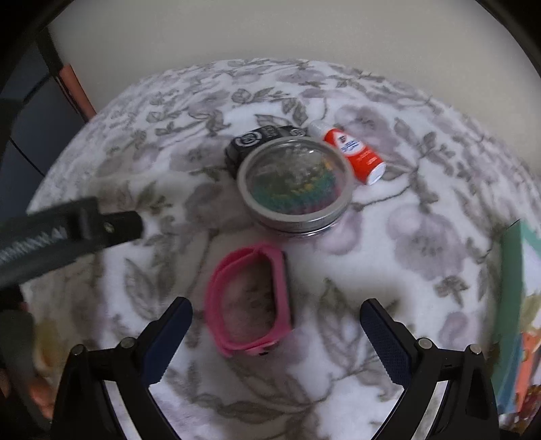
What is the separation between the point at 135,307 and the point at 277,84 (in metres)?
0.304

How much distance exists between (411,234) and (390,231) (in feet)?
0.057

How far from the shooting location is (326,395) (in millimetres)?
92

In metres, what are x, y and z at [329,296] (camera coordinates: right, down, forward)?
(0.032, 0.034, 0.116)

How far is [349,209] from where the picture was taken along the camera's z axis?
0.138 metres

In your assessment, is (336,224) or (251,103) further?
(251,103)

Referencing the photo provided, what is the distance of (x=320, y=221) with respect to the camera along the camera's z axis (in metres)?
0.105

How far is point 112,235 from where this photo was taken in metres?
0.084

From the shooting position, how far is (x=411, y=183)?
0.464 ft

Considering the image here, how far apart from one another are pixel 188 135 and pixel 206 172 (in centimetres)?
7.7

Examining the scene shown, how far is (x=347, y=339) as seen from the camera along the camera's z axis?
10.5 centimetres

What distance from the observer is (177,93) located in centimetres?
27.0

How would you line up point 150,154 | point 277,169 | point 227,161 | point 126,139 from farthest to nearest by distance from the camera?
point 126,139
point 150,154
point 227,161
point 277,169

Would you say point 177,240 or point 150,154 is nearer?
point 177,240

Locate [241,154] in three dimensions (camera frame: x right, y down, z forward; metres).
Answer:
(-0.024, -0.060, 0.140)

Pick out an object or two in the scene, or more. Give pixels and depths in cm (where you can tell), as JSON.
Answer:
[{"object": "teal-edged tray", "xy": [514, 305]}, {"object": "black box", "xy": [260, 142], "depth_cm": 13.9}, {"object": "small red-and-white bottle", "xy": [353, 154], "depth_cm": 13.7}, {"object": "floral blanket", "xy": [416, 244], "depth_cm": 12.1}, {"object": "round clear-lidded tin", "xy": [296, 184]}, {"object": "pink wristband", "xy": [252, 301], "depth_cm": 12.0}]

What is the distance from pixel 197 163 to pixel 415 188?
0.631 ft

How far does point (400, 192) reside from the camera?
0.139 metres
